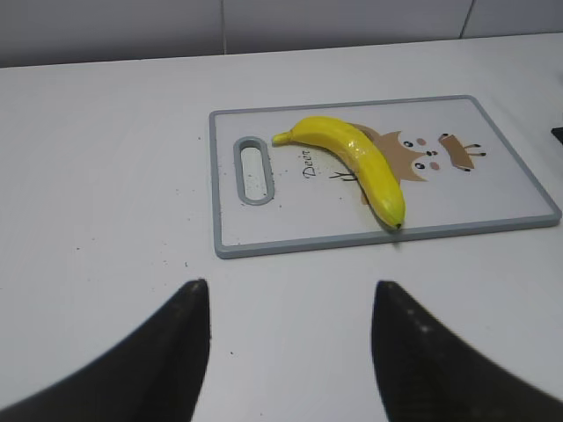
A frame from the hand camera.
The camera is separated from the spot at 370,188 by 0.45 m.
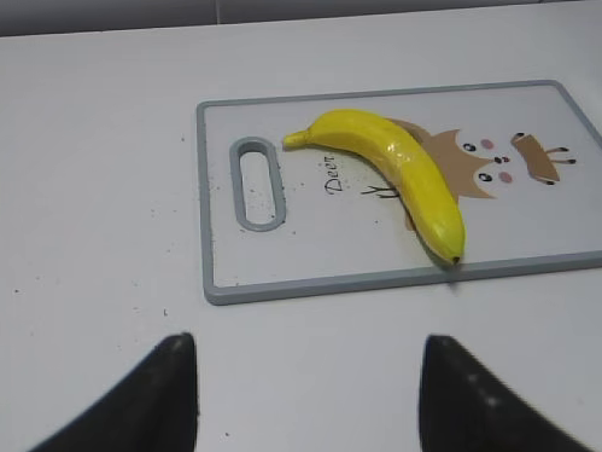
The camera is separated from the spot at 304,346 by 0.40 m.
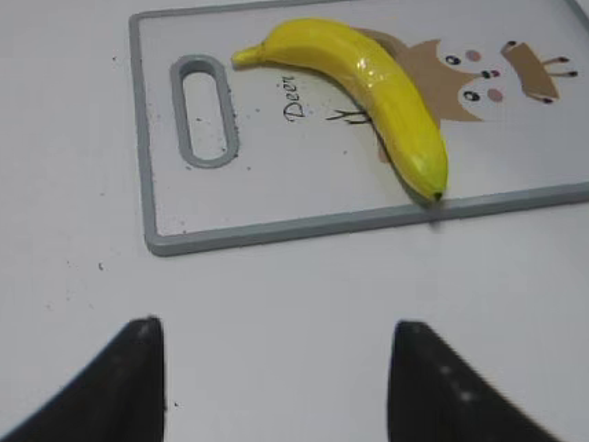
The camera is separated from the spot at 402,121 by 0.44 m.
